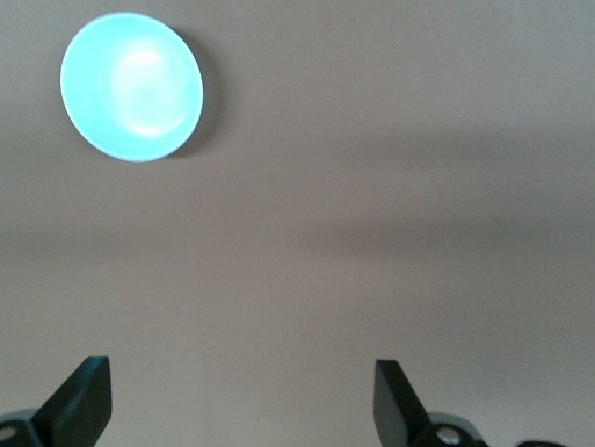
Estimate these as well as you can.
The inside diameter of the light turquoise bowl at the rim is 113 mm.
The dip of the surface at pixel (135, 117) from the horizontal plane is 5°.
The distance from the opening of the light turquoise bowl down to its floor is 34 mm.
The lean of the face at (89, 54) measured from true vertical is 46°.
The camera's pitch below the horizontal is 70°.
